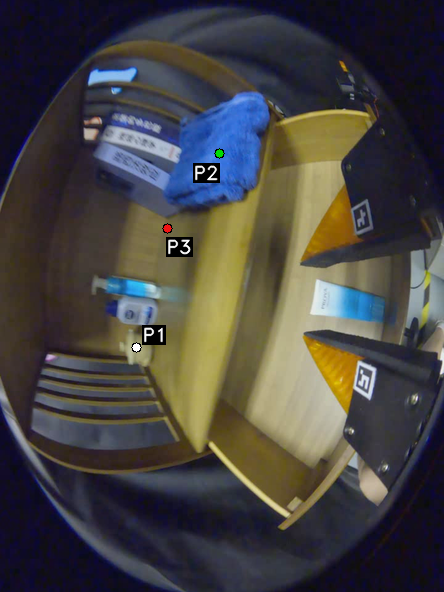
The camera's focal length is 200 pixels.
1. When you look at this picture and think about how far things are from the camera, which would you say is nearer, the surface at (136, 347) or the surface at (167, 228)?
The surface at (136, 347).
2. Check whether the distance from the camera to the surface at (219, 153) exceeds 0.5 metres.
No.
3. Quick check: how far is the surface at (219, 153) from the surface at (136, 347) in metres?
0.406 metres.
